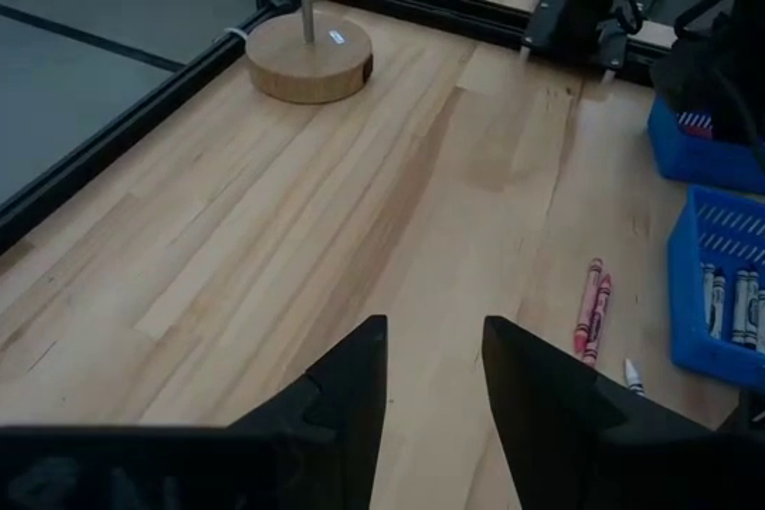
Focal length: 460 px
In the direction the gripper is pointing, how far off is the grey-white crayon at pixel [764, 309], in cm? Close to 23.2 centimeters.
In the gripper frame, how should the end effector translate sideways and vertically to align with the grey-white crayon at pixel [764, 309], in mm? Move the gripper 282 millimeters right and 106 millimeters down.
